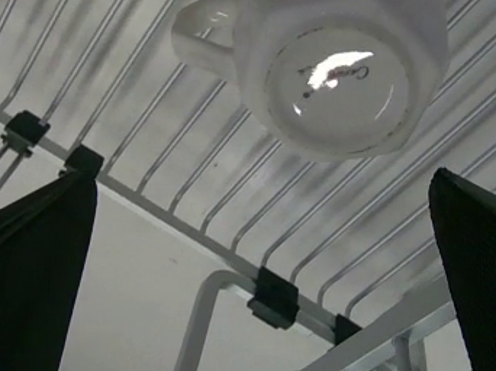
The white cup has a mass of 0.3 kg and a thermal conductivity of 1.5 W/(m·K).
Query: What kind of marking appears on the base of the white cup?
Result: Dark printed lettering
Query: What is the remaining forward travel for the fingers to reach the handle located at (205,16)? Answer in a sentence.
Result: The gripper's remaining advance to be level with the handle located at (205,16) is 118 millimeters.
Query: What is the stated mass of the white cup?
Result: The stated mass of the white cup is 0.3 kg.
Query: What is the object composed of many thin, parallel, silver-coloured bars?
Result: A wire rack
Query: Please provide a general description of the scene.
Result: A white cup with its base facing the camera is positioned against a rack of parallel metal wires. The rack has a pale frame with several black clips, and a plain light surface is visible beyond it. Two dark gripper fingers extend into view from the left and right edges.
